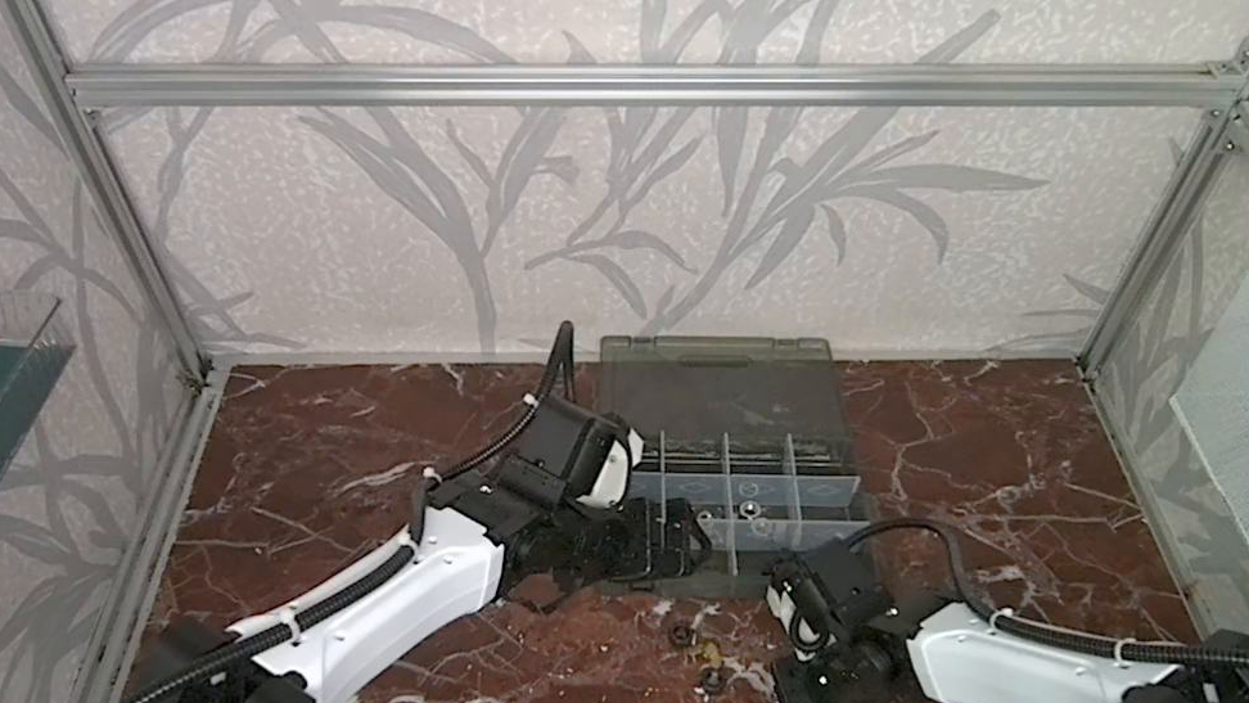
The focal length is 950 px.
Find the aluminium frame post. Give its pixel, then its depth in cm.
(1154, 246), 111.4 cm
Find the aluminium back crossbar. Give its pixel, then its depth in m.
(1153, 86), 0.969 m
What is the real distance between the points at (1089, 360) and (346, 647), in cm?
111.1
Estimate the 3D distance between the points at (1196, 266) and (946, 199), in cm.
29.3
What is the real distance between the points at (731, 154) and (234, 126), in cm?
54.5
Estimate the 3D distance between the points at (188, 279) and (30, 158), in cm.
25.4
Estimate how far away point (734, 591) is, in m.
1.01
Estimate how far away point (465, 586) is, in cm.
60.0
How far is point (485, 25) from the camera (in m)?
0.94
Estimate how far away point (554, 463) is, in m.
0.69
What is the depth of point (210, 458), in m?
1.15
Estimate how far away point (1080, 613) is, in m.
1.01
